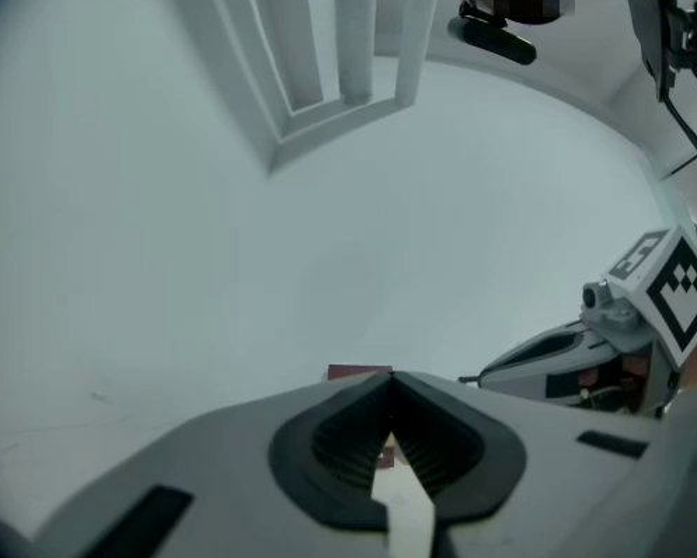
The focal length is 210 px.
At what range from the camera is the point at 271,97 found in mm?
587

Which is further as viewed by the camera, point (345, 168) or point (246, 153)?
point (345, 168)

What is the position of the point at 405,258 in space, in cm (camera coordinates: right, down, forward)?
(15.7, -5.6, 56.4)

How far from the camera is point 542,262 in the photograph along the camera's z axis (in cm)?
50.9

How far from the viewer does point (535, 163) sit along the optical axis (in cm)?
58.5

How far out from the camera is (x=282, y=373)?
538 mm

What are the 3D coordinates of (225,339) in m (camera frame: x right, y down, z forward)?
(-0.336, 0.164, 0.542)

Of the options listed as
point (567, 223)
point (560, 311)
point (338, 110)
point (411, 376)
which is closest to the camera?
point (411, 376)

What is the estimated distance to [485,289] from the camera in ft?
1.701

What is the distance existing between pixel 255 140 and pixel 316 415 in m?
0.749

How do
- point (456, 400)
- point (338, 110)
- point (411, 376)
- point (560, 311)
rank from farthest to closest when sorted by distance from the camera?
point (338, 110)
point (560, 311)
point (411, 376)
point (456, 400)

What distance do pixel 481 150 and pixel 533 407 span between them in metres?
0.886

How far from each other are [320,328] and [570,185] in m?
1.123

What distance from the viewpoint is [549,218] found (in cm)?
53.5

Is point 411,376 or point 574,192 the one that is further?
point 574,192

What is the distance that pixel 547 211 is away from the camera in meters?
0.540

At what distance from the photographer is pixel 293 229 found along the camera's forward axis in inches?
24.44

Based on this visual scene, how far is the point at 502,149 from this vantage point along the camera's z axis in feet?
2.008

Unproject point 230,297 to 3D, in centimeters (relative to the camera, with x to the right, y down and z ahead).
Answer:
(-32.5, 5.3, 56.5)

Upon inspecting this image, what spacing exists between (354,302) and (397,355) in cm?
17.8

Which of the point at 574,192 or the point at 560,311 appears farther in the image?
the point at 574,192

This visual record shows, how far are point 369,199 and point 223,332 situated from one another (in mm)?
557

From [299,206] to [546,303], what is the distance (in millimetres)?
831
